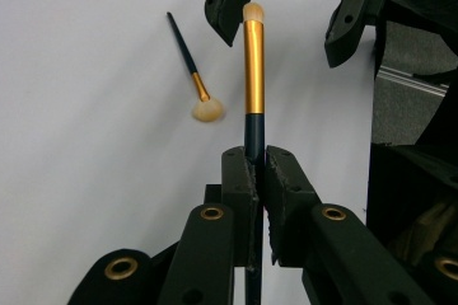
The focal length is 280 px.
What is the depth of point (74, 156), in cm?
20.8
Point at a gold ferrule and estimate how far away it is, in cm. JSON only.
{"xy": [255, 85], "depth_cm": 8.7}
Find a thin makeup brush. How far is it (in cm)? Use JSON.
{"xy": [251, 123], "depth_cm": 8.8}
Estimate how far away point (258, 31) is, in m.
0.087
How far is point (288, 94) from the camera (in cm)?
26.3
